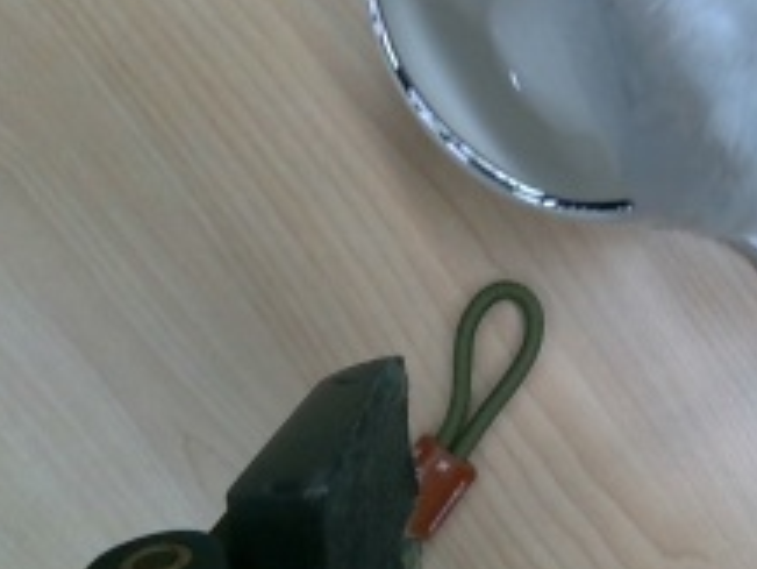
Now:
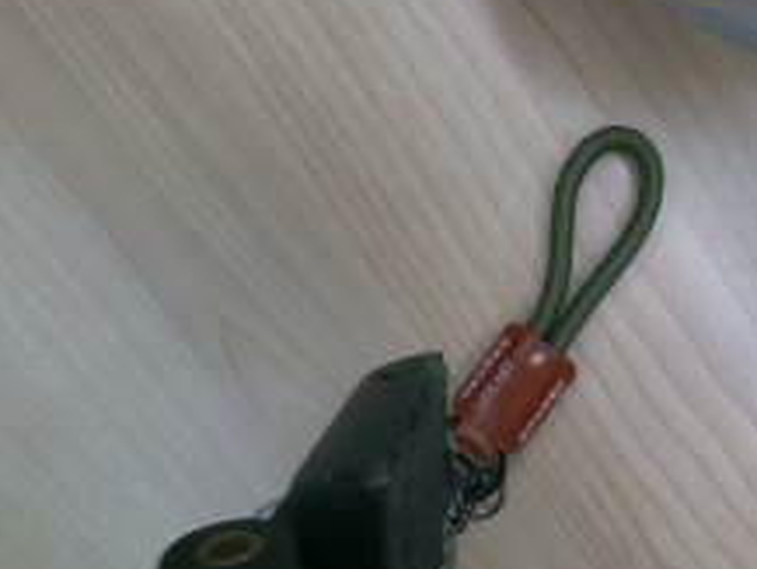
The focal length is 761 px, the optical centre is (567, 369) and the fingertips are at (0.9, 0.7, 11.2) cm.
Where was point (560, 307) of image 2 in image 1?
[462, 422]
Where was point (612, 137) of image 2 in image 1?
[503, 289]
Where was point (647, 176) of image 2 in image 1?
[531, 319]
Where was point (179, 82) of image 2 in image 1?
[154, 246]
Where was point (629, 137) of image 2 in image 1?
[517, 290]
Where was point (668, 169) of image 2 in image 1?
[548, 312]
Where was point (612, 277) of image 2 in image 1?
[505, 397]
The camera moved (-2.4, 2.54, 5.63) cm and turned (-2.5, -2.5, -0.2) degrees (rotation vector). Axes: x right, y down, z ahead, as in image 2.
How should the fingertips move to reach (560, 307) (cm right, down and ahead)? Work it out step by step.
Same point in image 1: (462, 422)
Lens distortion: small
Corrected for the turn = (462, 422) rotated by (2.5, 2.5, 0.2) degrees = (496, 388)
Parallax in y = 388 − 307 = 81 px
Pixels from centre = 388 − 369 = 19 px
Depth = (focal length × move down − pixels from centre × move ahead) ÷ parallax = (761 × 2.54 − 19 × 5.63) ÷ 81 = (1932.94 − 106.97) ÷ 81 = 1825.97 ÷ 81 = 22.5 cm
Right of the camera = (x − centre x) × depth ÷ focal length = (560 − 567) × 22.5 ÷ 761 = -0.2 cm
Down from the camera = (y − centre y) × depth ÷ focal length = (307 − 369) × 22.5 ÷ 761 = -1.8 cm
Offset = (right, down, depth) − fingertips = (-0.2, -1.8, 22.5) − (0.9, 0.7, 11.2) = (-1.1, -2.5, 11.3) cm
Between the fingers? no
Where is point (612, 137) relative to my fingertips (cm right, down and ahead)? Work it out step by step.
Same point in image 1: (503, 289)
Lens distortion: small
Corrected for the turn = (503, 289) rotated by (2.5, 2.5, 0.2) degrees = (536, 255)
Parallax in y = 255 − 137 = 118 px
Pixels from centre = 255 − 369 = -114 px
Depth = (focal length × move down − pixels from centre × move ahead) ÷ parallax = (761 × 2.54 − (-114) × 5.63) ÷ 118 = (1932.94 − (-641.82)) ÷ 118 = 2574.76 ÷ 118 = 21.8 cm
Right of the camera = (x − centre x) × depth ÷ focal length = (612 − 567) × 21.8 ÷ 761 = 1.3 cm
Down from the camera = (y − centre y) × depth ÷ focal length = (137 − 369) × 21.8 ÷ 761 = -6.6 cm
Offset = (right, down, depth) − fingertips = (1.3, -6.6, 21.8) − (0.9, 0.7, 11.2) = (0.4, -7.3, 10.6) cm
Between the fingers? no
